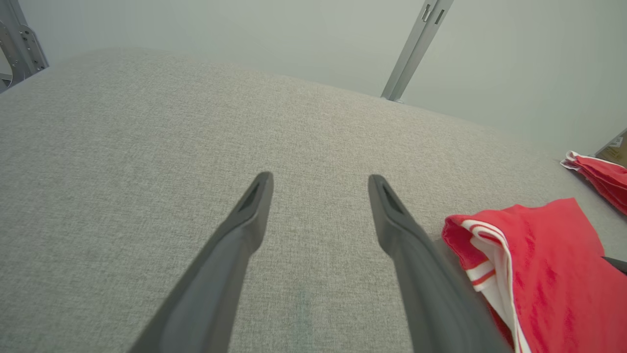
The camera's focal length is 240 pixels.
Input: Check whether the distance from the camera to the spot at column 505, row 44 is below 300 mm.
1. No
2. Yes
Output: 1.
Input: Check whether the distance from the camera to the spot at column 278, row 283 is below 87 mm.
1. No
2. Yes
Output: 1.
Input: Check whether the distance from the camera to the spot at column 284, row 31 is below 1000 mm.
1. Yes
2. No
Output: 1.
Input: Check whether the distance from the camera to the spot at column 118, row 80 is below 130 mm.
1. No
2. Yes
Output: 1.
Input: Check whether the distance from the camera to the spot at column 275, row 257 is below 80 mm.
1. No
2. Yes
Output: 1.
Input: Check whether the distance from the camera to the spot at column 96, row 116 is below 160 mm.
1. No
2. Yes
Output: 1.
